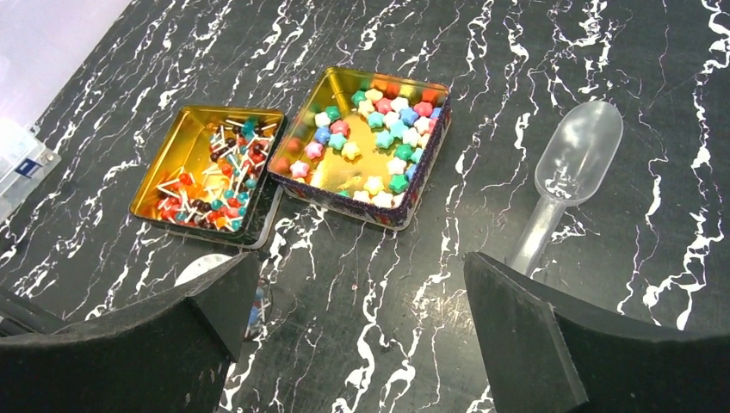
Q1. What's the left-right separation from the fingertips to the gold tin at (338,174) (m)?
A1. Left: 0.029 m

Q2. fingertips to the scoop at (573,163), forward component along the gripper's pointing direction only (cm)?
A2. ~19.6 cm

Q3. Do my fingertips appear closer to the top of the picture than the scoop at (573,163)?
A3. No

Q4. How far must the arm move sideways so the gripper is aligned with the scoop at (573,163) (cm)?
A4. Right: 21.7 cm

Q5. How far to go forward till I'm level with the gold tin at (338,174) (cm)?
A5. ~25.6 cm

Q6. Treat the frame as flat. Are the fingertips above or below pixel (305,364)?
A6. Above

